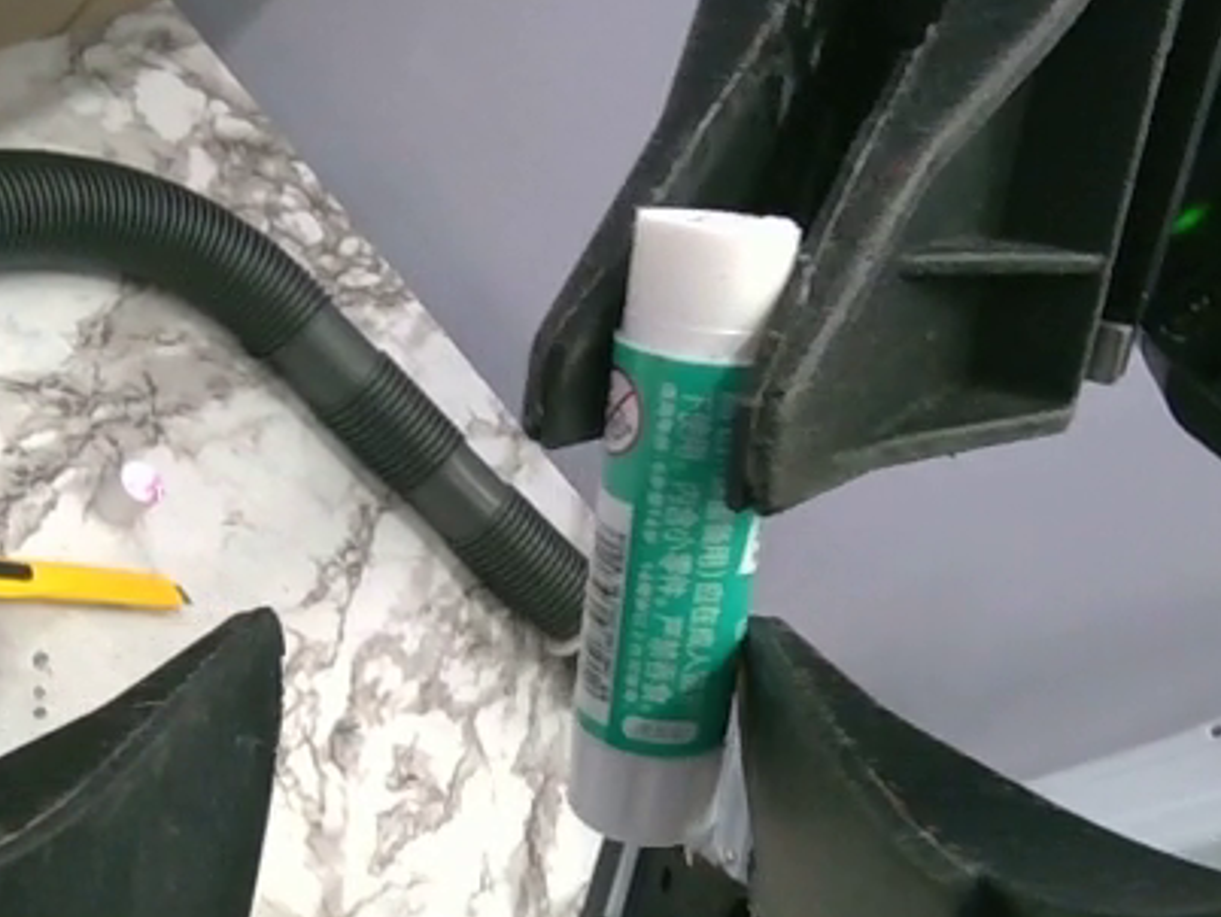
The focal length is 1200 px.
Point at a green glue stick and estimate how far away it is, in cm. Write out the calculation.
Pixel: (669, 581)
Endpoints: (633, 842), (717, 213)
Size in the image = sqrt((717 - 633)^2 + (842 - 213)^2) = 635 px
True size: about 7.4 cm
Depth = focal length * true size / size in the image = 1200 * 7.4 / 635 = 14.0 cm
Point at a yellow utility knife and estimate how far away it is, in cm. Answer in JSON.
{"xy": [16, 581], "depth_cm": 42.5}
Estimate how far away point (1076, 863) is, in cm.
7.3
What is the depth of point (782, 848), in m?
0.115
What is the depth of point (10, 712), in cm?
40.9
